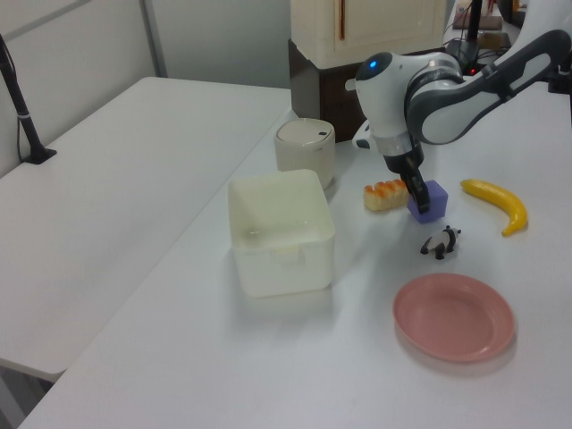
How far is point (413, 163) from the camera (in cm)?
104.0
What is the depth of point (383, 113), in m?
0.948
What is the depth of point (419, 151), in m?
1.038
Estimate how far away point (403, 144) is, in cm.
99.7
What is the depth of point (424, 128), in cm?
86.5
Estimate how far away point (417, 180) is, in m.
1.060
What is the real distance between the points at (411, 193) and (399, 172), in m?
0.067
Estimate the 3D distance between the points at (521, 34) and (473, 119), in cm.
13.8
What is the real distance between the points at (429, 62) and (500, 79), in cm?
13.9
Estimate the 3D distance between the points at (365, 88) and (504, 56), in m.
0.223
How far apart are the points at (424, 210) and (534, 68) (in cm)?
39.1
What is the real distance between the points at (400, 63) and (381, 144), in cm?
15.8
